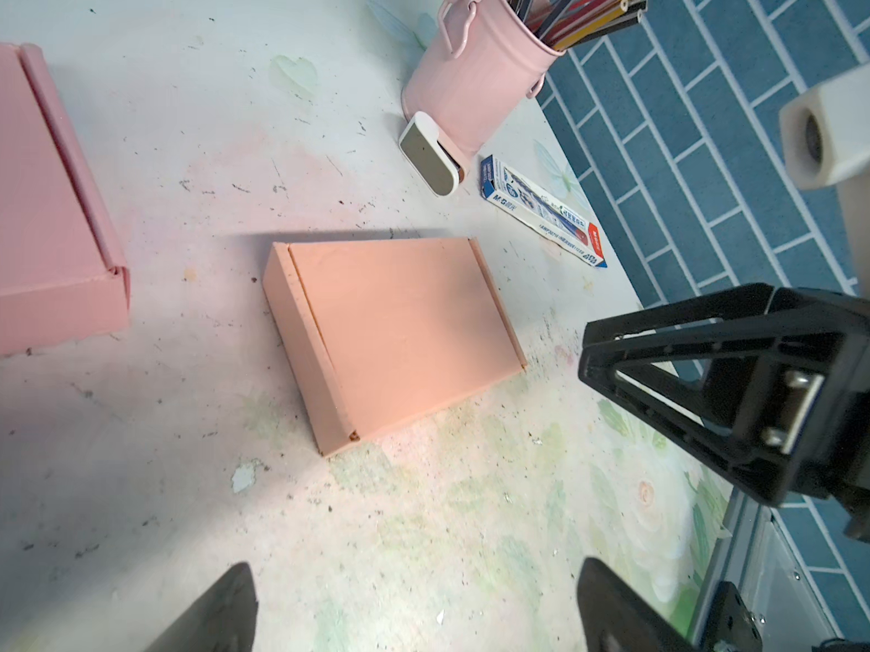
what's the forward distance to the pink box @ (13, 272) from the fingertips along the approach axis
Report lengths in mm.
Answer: 71 mm
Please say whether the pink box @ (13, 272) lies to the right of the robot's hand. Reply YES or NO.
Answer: NO
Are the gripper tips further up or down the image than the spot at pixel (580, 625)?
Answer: up
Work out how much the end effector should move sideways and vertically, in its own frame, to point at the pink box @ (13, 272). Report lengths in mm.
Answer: 140 mm left / 56 mm up
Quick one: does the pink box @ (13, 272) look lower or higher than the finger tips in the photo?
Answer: higher
